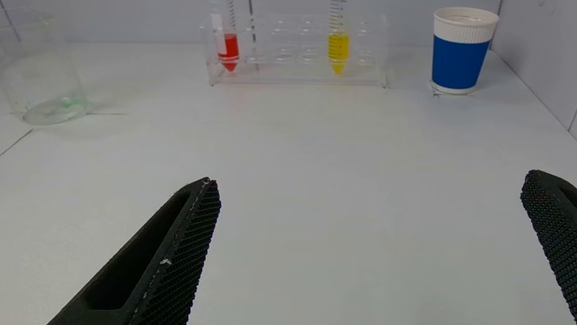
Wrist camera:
the blue-and-white paper cup, width
[inches] Reply in plain English.
Answer:
Best guess: 2.5 inches.
wondering how long the blue-and-white paper cup is
[inches] Reply in plain English.
Answer:
I'd say 4.3 inches.
What is the distance between the camera and the blue-and-white paper cup? [inches] Reply in plain English.
Answer:
The depth is 18.1 inches.
